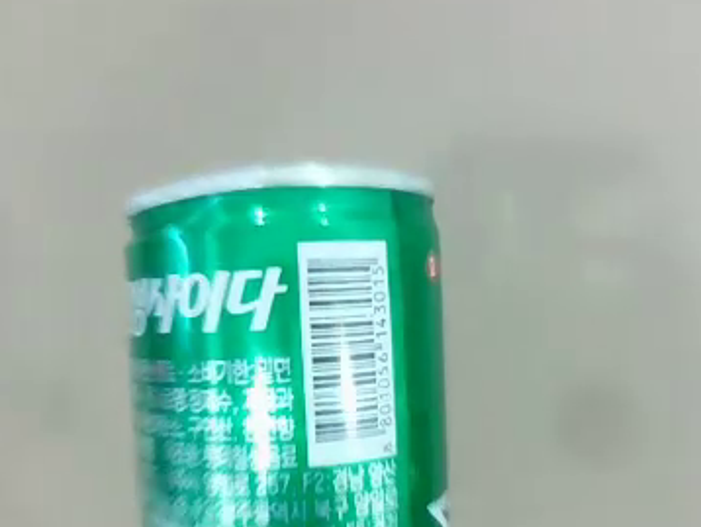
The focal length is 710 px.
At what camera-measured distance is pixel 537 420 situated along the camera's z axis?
291 millimetres

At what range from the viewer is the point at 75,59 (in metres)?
0.293

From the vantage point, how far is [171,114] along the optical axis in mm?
293

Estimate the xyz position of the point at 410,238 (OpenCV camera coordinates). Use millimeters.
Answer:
(9, -4, 102)

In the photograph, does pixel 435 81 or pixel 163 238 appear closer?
pixel 163 238

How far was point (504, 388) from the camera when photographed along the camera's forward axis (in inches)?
11.46

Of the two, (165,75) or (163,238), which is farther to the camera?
(165,75)

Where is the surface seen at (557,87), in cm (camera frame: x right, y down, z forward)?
(8.7, -7.6, 28.4)

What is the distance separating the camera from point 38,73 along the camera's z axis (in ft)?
0.966

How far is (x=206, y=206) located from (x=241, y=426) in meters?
0.030

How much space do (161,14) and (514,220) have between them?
176 mm

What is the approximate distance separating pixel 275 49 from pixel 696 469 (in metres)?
0.265

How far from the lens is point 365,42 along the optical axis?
0.287 meters

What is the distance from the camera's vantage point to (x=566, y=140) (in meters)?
0.285

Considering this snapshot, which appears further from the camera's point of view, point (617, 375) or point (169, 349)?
point (617, 375)

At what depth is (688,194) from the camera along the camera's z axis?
0.928ft

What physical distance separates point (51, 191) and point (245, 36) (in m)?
0.110

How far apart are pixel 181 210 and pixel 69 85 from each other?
0.234 meters

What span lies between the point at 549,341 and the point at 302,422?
219 millimetres

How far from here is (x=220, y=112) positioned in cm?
29.2

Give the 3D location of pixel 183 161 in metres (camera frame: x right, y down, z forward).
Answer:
(-0.071, -0.044, 0.293)
